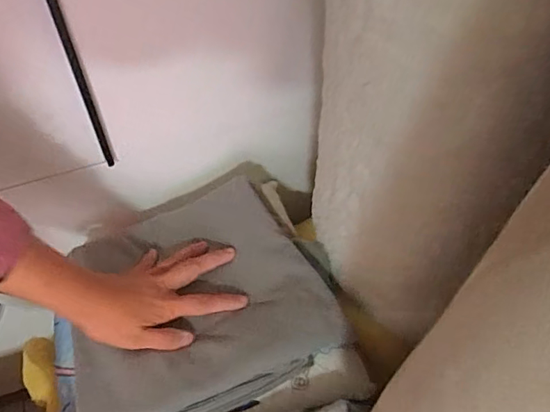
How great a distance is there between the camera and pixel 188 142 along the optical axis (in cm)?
58.3

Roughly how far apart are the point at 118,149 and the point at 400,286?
0.334 metres

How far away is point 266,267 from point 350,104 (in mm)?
203

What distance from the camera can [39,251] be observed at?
0.408 m

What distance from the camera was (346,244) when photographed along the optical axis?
0.477m

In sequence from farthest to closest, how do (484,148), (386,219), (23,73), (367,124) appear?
(23,73) > (386,219) > (367,124) > (484,148)

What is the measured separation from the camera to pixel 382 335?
0.488m

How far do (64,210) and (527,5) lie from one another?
50.0 centimetres

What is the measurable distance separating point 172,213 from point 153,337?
0.172m

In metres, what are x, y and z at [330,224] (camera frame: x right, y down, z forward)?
(0.055, 0.019, 0.494)

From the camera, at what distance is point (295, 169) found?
691mm

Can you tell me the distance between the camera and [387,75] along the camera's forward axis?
1.033 ft

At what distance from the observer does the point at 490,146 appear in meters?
0.314

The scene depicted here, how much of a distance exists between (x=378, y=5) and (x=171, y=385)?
0.345 meters

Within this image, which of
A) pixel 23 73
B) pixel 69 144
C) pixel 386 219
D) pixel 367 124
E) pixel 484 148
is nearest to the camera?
pixel 484 148

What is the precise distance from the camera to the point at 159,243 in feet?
1.813

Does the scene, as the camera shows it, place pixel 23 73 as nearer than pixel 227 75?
Yes

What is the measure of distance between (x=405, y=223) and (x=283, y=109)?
0.890 ft

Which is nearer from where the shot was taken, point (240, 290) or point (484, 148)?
point (484, 148)

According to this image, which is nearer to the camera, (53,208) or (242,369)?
(242,369)

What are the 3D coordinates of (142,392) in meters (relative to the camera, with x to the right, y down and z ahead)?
(-0.123, 0.173, 0.432)

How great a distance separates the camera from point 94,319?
1.388 ft

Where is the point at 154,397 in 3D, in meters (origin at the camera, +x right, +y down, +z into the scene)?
(-0.111, 0.175, 0.427)
